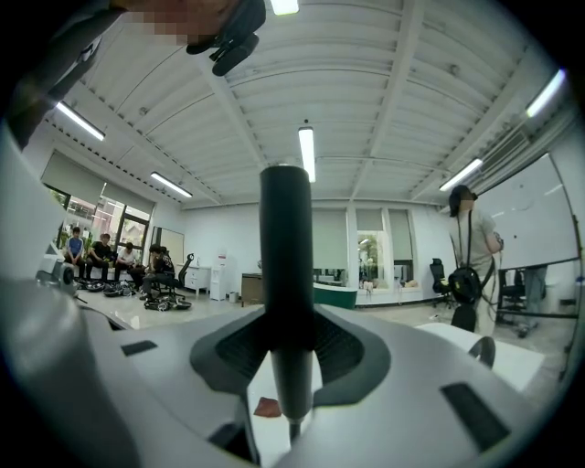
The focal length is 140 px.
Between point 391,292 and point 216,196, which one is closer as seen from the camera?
point 391,292

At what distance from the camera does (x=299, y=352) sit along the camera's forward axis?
0.257 ft

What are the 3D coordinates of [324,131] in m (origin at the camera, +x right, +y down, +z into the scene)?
(0.438, -1.561, 1.767)

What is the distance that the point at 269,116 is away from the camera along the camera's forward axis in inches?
60.85

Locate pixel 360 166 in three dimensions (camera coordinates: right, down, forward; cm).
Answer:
(130.7, -136.1, 243.8)

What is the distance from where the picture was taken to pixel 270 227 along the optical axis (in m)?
0.075

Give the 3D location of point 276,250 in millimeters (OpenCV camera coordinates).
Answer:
(-10, 9, 74)

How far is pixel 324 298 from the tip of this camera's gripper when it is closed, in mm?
2637

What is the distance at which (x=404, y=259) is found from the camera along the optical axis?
3100 millimetres

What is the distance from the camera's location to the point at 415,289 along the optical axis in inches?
107.89

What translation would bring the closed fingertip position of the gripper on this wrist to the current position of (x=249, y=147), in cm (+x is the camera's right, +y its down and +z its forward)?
(-69.6, -142.9, 179.9)

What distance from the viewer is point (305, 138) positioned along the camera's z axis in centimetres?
156.5

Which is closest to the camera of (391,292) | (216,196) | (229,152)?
(229,152)

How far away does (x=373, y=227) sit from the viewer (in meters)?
3.376

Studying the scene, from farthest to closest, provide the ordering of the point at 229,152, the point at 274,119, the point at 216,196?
the point at 216,196 > the point at 229,152 > the point at 274,119

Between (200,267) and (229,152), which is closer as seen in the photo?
(229,152)

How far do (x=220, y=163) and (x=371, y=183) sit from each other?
336.0cm

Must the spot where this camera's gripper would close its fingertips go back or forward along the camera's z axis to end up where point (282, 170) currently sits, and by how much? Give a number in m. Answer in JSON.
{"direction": "back", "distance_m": 0.033}

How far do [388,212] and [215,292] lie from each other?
509.2 cm

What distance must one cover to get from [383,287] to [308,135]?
11.963ft

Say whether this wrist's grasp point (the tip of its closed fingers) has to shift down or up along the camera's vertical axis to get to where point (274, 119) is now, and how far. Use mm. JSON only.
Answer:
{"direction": "up", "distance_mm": 1673}

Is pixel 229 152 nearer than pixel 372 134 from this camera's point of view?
No

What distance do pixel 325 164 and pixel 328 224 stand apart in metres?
1.570

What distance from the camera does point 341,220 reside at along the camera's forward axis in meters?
3.573

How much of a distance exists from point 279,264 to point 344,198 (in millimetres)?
3652

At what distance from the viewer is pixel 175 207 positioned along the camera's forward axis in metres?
3.770

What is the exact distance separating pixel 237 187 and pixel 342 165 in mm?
2595
